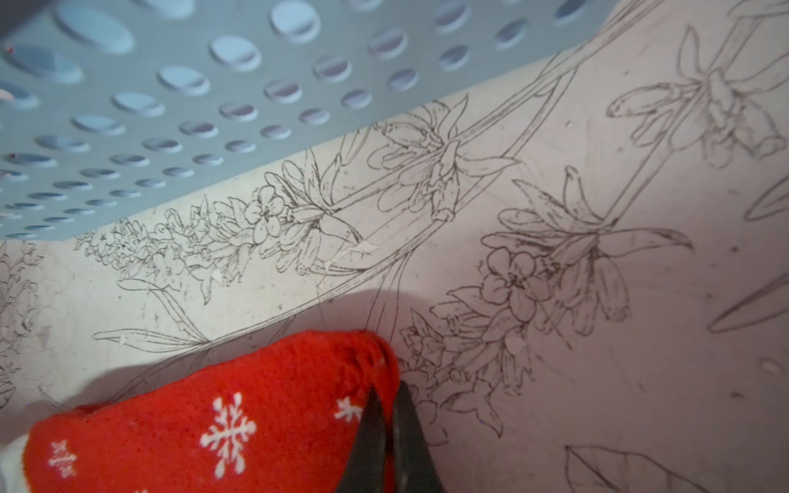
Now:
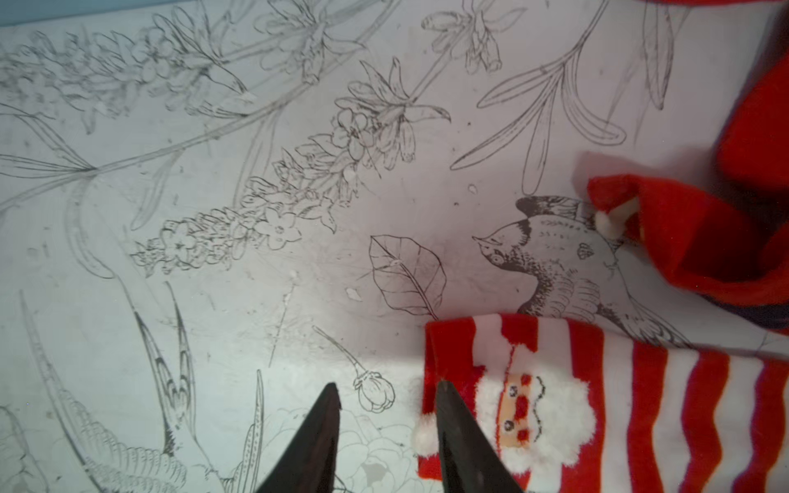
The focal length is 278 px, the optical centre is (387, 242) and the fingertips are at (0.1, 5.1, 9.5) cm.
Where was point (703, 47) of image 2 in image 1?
out of view
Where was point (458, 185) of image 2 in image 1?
[735, 359]
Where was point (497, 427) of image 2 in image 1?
out of view
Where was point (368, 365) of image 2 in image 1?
out of view
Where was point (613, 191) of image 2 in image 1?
out of view
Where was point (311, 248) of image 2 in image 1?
[465, 458]
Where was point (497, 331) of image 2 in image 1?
out of view
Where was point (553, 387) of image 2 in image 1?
out of view
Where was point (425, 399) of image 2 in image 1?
out of view
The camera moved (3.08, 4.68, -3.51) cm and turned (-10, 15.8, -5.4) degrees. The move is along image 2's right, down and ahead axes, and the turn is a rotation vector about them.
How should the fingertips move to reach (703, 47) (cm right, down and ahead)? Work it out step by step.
In image 1: out of view, so can't triangulate
Estimated depth ≈ 12.6 cm
Right of the camera ≈ 14.4 cm
Down from the camera ≈ -8.2 cm
Offset = (right, down, depth) - fingertips = (14.4, -8.2, 12.6) - (0.1, 5.1, 9.5) = (14.3, -13.3, 3.1) cm
Is that point where the fingertips would close? no
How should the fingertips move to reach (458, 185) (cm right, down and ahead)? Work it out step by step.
In image 1: (735, 359)
Lens distortion: small
Without the rotation = (735, 359) rotated by (10, -15.8, 5.4) degrees = (568, 306)
Parallax in y = 306 - 185 = 121 px
Pixels from centre = 306 - 242 = 64 px
Depth = (focal length * move down - pixels from centre * move ahead) / parallax = (278 * 4.68 - 64 * (-3.51)) / 121 = (1301.04 - (-224.64)) / 121 = 1525.68 / 121 = 12.6 cm
Right of the camera ≈ 3.2 cm
Down from the camera ≈ -2.4 cm
Offset = (right, down, depth) - fingertips = (3.2, -2.4, 12.6) - (0.1, 5.1, 9.5) = (3.1, -7.5, 3.1) cm
Is that point where the fingertips would close? no
